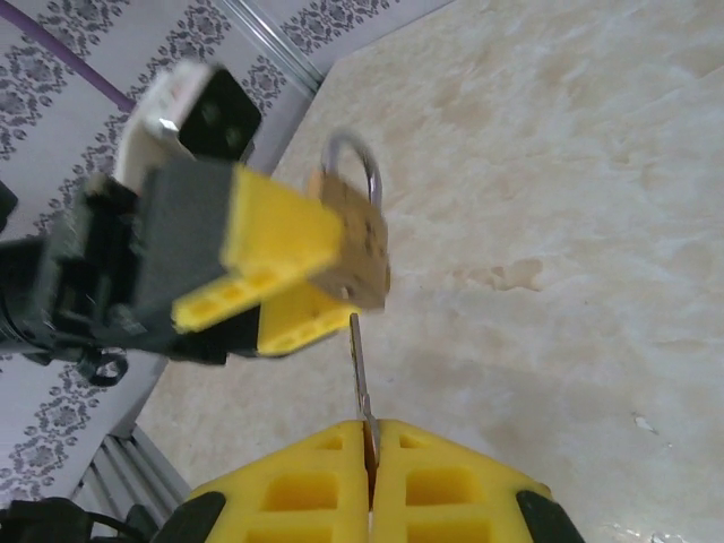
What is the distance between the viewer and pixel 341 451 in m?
0.076

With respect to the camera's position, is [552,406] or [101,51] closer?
[552,406]

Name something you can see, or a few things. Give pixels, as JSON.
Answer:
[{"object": "thin silvery key", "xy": [360, 368]}]

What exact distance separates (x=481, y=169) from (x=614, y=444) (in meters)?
0.259

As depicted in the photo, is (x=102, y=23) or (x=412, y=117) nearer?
(x=412, y=117)

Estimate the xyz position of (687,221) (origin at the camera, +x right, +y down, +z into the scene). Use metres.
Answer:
(0.194, -0.033, 0.263)

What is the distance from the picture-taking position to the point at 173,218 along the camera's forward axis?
139 millimetres

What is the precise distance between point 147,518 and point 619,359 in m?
0.504

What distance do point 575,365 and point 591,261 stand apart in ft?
0.237

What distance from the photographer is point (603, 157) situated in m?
0.325

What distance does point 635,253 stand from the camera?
275 mm

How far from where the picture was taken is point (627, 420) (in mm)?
234

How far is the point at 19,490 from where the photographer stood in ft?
2.034

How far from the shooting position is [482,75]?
483 mm

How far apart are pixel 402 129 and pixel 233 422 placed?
1.277ft

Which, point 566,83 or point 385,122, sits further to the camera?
point 385,122

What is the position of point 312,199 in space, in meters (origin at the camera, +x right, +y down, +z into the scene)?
(-0.017, -0.026, 0.152)

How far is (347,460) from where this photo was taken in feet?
0.239
